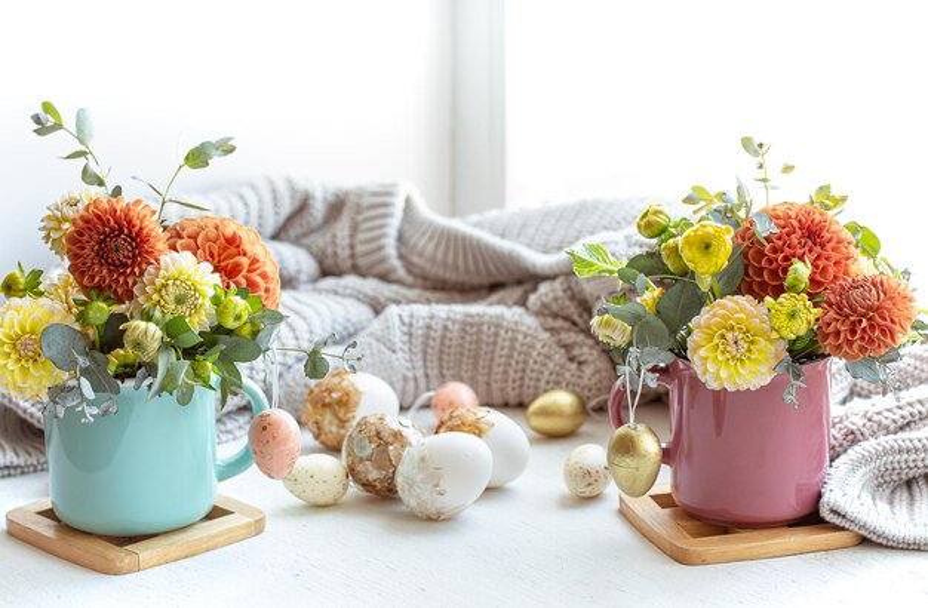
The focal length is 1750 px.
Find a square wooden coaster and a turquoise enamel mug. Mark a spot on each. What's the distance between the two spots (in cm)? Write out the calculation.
Square wooden coaster: at (134, 549), depth ≈ 90.0 cm
Turquoise enamel mug: at (140, 463), depth ≈ 90.6 cm
Difference across the image ≈ 4.4 cm
Depth difference = 90.6 - 90.0 = 0.6 cm
Total distance = √(difference across the image² + depth difference²) = √(4.4² + 0.6²) = 4.4 cm
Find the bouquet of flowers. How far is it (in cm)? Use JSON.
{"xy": [752, 289], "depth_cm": 90.6}
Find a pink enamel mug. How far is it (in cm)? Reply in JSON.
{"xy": [744, 447], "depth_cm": 91.1}
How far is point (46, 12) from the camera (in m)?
1.23
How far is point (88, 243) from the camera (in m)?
0.87
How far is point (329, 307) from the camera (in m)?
1.26
